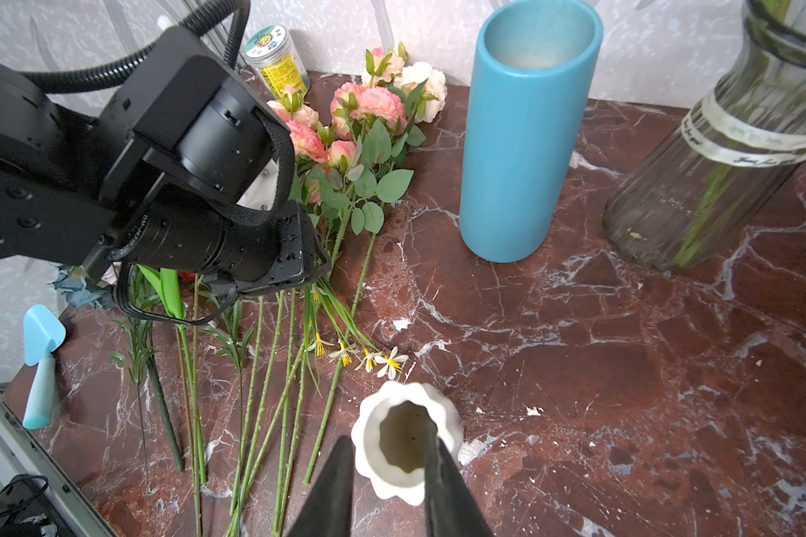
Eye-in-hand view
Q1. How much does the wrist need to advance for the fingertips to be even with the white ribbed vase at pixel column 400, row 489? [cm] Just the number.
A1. 2.5

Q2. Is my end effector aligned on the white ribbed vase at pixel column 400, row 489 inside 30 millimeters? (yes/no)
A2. no

